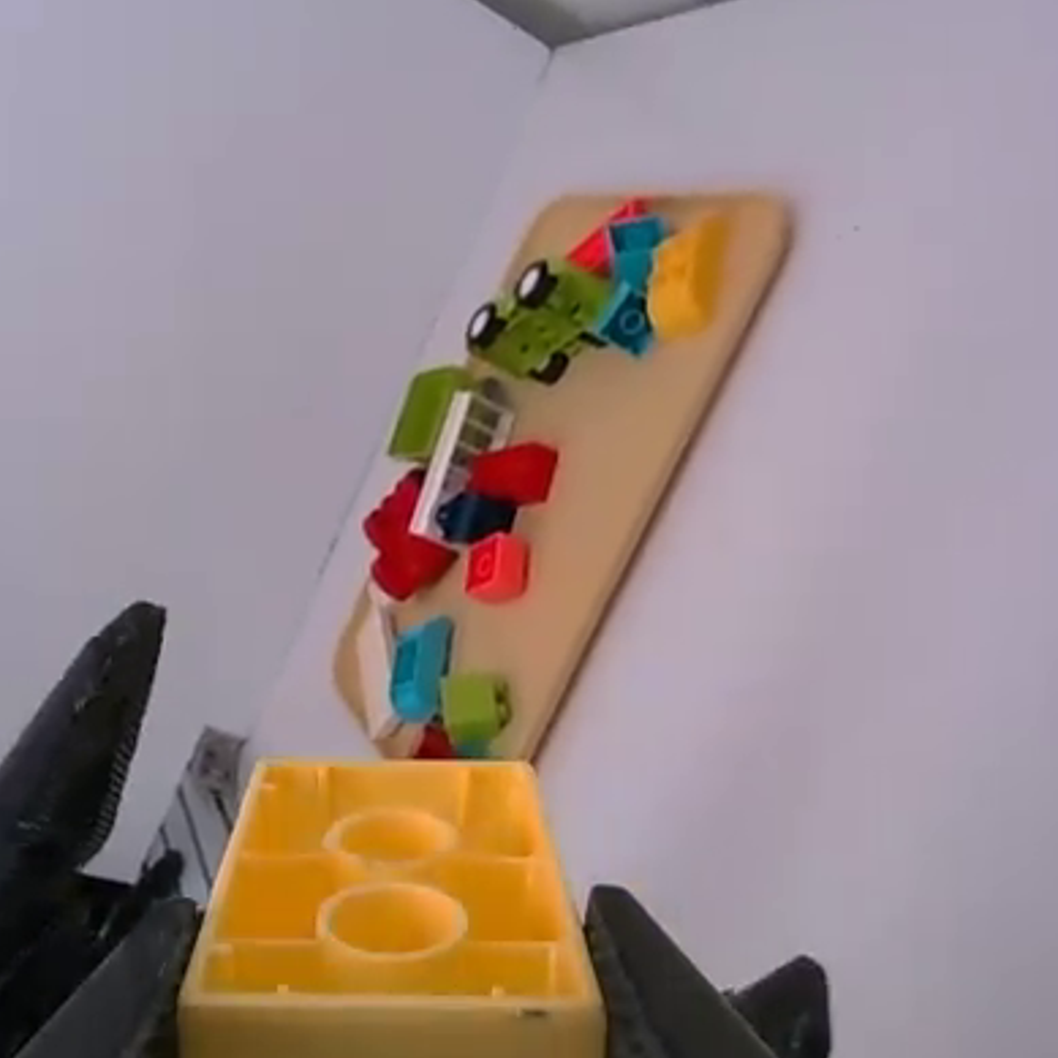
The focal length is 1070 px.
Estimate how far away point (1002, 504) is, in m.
0.370
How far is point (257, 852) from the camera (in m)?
0.100
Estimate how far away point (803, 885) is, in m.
0.388
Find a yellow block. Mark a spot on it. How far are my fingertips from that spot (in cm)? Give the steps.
Where the fingertips would meet: pixel (397, 953), depth ≈ 9.5 cm
Yellow block: pixel (395, 1013), depth ≈ 7.5 cm
Ahead = object depth − fingertip depth = 7.5 − 9.5 = -2.0 cm
Right of the fingertips ≈ 0.0 cm
Down from the fingertips ≈ -0.3 cm
Total distance = √(ahead² + right² + down²) = √((-2.0)² + 0.0² + (-0.3)²) = 2.0 cm
